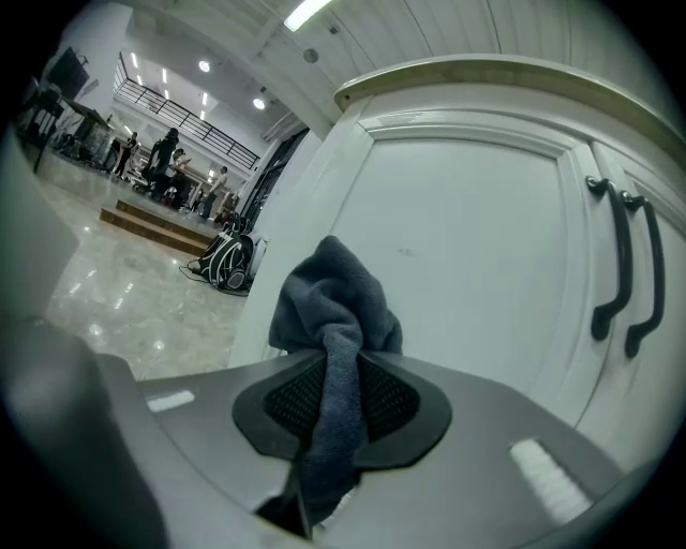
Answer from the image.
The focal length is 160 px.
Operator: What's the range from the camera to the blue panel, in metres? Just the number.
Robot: Can't see any blue panel
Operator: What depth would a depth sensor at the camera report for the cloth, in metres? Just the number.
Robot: 0.106
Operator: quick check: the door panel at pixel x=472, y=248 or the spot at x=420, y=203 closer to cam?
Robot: door panel at pixel x=472, y=248
